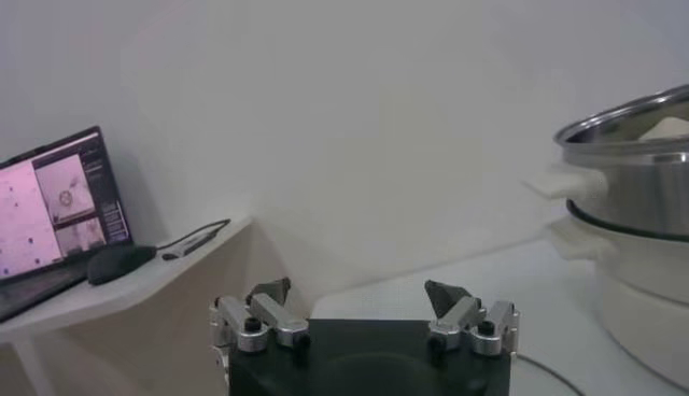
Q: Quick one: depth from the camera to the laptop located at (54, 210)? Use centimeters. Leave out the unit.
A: 74.0
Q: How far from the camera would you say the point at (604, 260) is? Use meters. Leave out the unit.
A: 0.320
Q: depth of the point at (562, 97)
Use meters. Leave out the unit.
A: 0.599
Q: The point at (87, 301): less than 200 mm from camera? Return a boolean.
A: False
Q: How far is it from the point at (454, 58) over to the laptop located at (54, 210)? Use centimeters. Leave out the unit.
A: 85.8
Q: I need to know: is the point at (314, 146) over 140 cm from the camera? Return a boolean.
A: False
